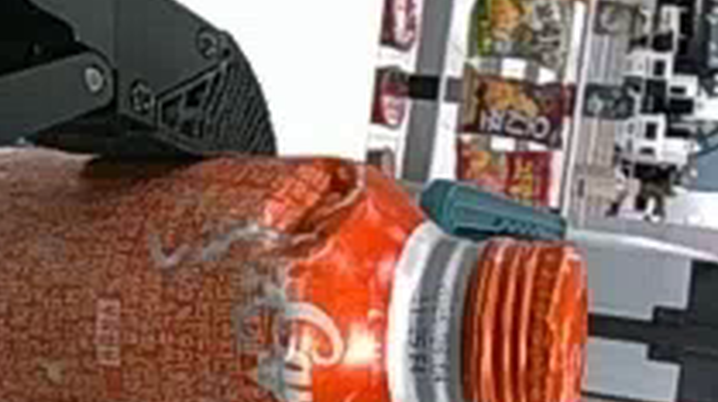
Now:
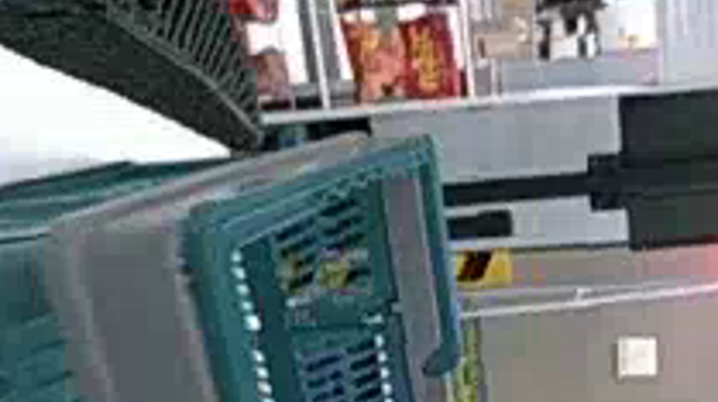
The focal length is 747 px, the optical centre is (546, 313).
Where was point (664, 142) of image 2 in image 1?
out of view
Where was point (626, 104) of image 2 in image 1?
[701, 268]
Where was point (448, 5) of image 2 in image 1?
[554, 148]
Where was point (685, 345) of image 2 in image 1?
out of view
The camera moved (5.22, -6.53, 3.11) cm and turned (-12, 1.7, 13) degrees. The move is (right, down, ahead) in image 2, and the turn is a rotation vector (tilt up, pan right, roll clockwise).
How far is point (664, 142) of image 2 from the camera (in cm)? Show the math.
Match in image 1: out of view, so can't triangulate
Depth by eye ≈ 146.5 cm
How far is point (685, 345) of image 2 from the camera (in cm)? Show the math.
Match in image 1: out of view, so can't triangulate
Depth by eye ≈ 233.0 cm
